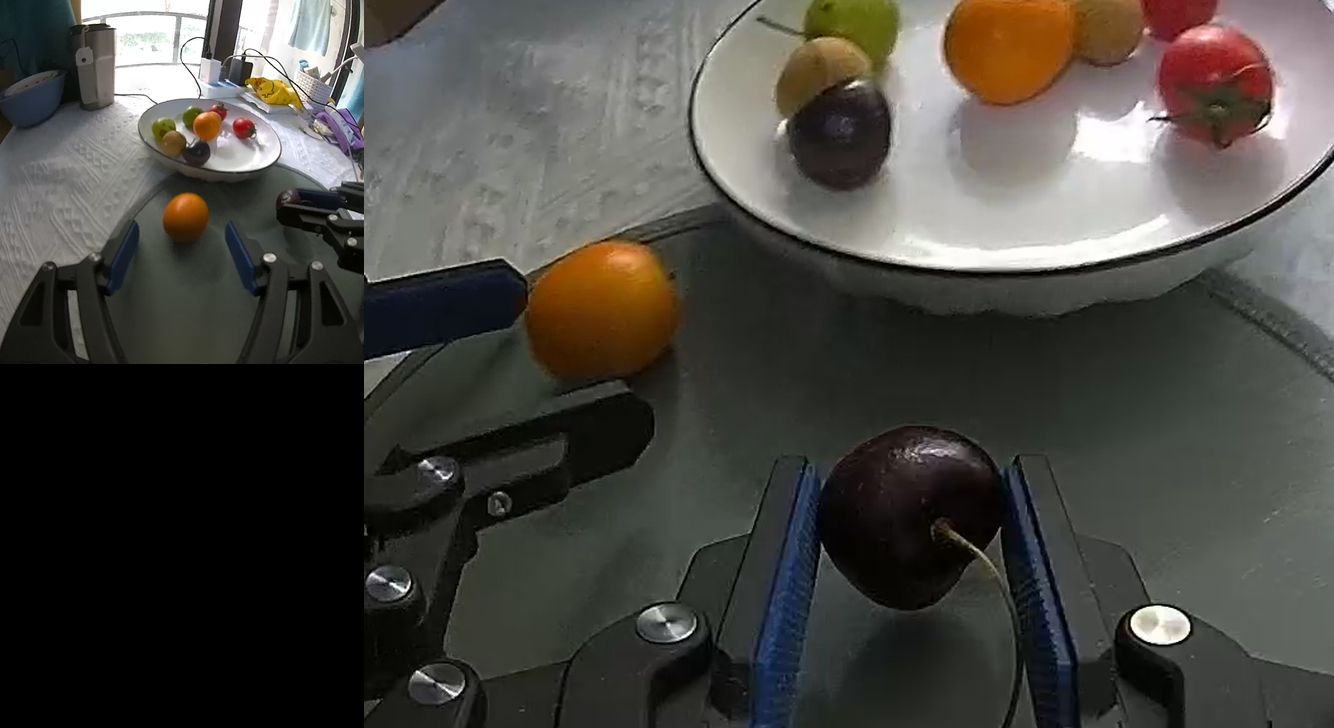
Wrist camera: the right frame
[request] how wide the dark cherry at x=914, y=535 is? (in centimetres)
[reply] 2.9 centimetres.
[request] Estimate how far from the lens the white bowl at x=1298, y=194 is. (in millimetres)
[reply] 138 millimetres.
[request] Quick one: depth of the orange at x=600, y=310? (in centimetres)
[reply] 16.0 centimetres.
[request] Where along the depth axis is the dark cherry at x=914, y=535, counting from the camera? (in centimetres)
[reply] 11.0 centimetres.
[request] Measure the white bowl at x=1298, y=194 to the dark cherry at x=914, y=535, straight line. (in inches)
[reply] 3.8 inches.
